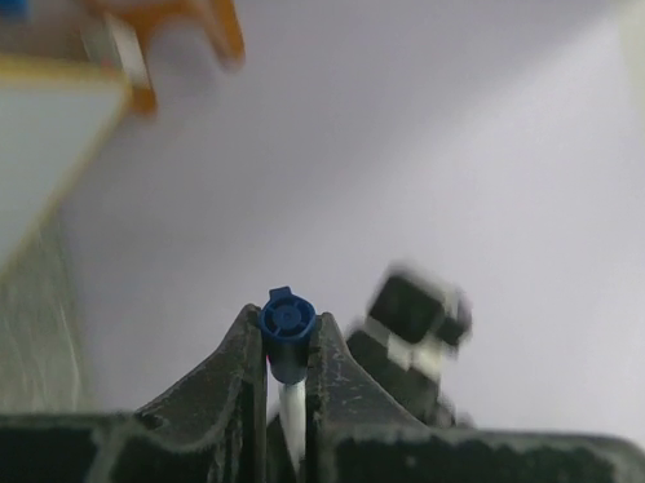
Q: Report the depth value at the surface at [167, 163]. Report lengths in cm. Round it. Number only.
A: 84
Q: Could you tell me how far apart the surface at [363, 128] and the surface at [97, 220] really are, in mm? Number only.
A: 421
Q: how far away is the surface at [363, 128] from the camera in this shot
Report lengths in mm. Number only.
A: 844
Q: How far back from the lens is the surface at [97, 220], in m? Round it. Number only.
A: 0.83
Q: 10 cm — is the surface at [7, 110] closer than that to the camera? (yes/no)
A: no
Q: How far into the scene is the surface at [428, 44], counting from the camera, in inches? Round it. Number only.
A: 34
